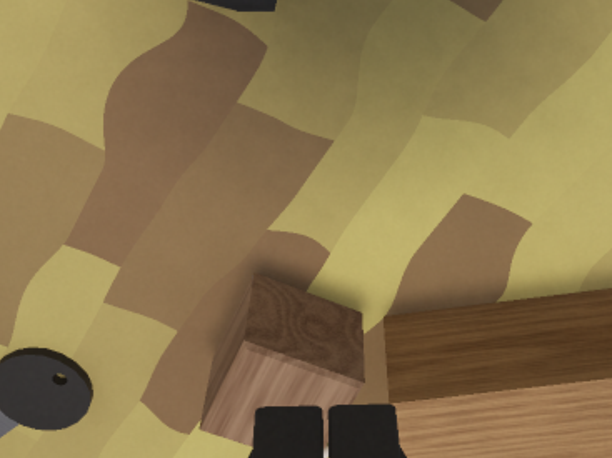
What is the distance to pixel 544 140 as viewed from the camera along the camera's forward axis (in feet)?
0.655

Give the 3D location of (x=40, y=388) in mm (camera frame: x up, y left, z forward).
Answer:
(-43, 71, 239)

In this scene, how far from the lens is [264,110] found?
0.652ft

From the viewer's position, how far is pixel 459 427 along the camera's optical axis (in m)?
0.201

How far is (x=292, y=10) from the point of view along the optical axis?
0.613 feet

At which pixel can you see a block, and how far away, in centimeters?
(282,358), 19.7 centimeters

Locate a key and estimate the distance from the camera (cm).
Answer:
[30,397], 24.0 cm

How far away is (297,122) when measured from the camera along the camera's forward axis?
0.200 m

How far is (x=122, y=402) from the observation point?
9.62 inches

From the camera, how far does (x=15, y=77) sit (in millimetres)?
197

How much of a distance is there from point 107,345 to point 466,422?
97 millimetres

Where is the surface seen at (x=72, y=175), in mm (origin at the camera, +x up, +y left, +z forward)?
(12, 54, 209)

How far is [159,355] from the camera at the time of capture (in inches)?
9.27
